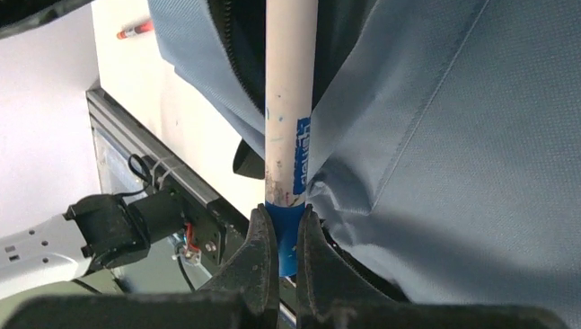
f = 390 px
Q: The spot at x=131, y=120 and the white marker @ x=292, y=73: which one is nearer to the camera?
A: The white marker @ x=292, y=73
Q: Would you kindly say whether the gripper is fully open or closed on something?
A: The gripper is closed on something.
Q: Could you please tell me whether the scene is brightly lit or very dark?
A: Brightly lit
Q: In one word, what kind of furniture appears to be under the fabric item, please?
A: Table
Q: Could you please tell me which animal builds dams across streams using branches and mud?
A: The beaver
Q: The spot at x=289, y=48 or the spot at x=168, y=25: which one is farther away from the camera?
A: The spot at x=168, y=25
